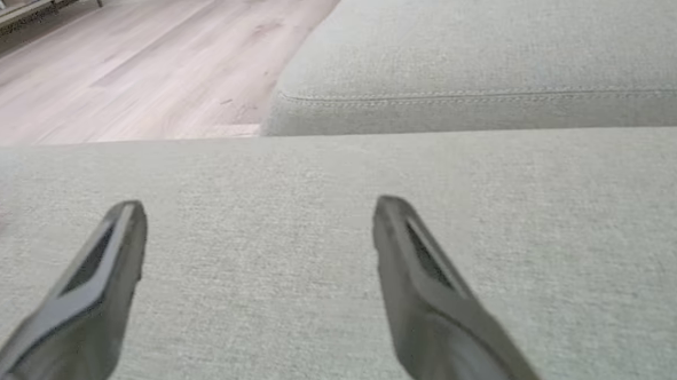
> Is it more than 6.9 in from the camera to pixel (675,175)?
Yes.
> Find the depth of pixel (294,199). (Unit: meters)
Approx. 0.308 m.
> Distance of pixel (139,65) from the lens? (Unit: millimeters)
Approx. 1829 mm.
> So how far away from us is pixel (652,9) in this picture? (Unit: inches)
Approx. 21.7 in.
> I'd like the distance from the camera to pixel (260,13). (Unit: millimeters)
Approx. 2191 mm.
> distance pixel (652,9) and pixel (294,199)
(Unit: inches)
Approx. 16.8 in.
